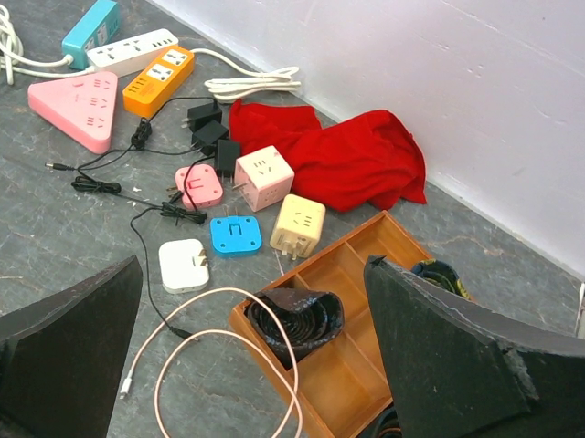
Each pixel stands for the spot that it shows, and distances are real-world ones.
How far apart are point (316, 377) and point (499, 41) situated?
48.5cm

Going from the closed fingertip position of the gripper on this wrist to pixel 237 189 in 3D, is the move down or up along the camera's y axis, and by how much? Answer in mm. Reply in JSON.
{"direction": "up", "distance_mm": 61}

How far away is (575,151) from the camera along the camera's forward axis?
1.870 feet

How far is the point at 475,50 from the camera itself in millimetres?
560

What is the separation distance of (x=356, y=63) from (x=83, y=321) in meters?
0.655

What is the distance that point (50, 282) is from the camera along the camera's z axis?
1.420 feet

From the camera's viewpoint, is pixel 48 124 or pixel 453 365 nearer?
pixel 453 365

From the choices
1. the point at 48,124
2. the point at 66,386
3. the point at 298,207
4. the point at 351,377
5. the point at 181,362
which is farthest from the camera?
the point at 48,124

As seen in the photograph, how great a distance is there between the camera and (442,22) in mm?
560

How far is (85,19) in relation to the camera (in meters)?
0.632

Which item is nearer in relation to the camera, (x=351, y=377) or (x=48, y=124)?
(x=351, y=377)

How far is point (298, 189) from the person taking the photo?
0.568 metres

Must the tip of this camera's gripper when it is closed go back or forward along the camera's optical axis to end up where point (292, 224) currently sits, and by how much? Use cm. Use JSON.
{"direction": "forward", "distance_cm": 34.7}

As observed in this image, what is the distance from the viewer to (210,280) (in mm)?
486

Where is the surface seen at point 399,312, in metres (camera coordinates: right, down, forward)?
(0.031, 0.027, 0.117)

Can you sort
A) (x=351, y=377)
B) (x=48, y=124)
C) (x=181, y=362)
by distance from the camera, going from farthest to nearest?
(x=48, y=124), (x=351, y=377), (x=181, y=362)

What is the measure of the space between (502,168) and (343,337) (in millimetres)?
387

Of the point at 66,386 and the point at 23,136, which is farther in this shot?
the point at 23,136

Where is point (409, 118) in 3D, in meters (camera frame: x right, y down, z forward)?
(0.192, -0.167, 0.671)

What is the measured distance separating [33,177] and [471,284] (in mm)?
627

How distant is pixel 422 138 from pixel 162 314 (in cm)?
49.9

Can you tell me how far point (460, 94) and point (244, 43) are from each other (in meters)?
0.403

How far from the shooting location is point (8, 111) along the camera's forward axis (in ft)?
1.803

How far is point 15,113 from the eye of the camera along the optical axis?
55.1 centimetres

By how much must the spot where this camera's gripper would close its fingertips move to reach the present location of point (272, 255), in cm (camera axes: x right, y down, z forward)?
(-1.2, 3.1, 38.1)

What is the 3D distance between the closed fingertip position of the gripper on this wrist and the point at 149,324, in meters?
0.341

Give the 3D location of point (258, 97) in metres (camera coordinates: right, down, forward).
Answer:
(-0.062, -0.217, 0.701)
